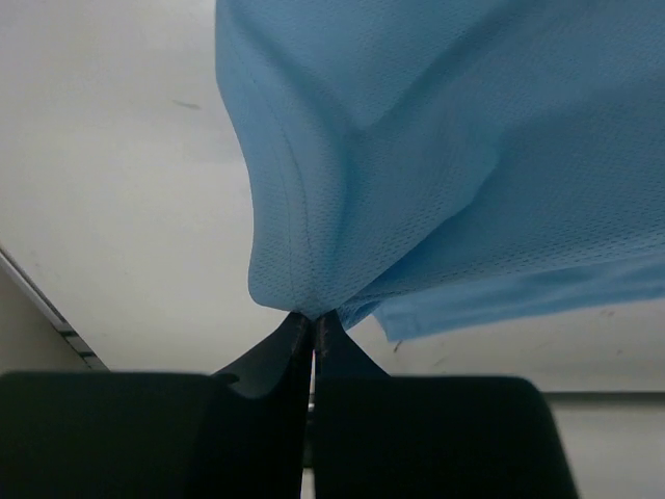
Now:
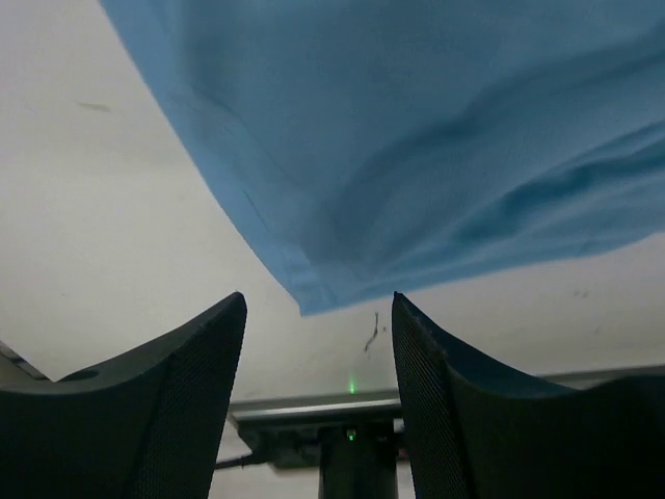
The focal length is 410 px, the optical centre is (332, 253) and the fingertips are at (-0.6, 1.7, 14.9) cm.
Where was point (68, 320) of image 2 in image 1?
[125, 300]
